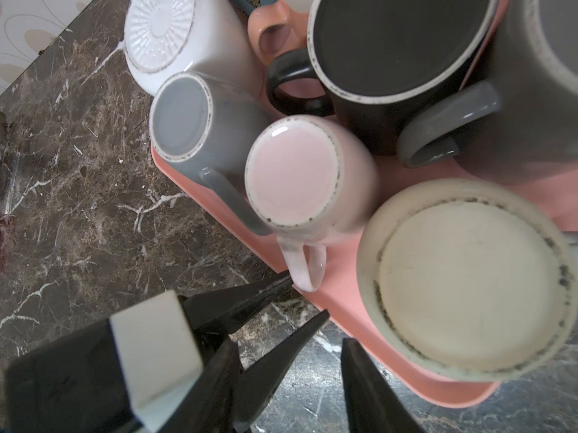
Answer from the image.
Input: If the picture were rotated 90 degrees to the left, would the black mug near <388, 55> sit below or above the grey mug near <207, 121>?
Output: Above.
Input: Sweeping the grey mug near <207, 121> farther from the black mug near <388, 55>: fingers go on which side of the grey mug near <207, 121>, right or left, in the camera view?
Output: Right.
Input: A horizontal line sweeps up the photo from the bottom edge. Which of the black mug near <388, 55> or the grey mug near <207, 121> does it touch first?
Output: The grey mug.
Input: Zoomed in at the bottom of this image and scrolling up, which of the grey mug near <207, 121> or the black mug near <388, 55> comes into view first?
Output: The grey mug.
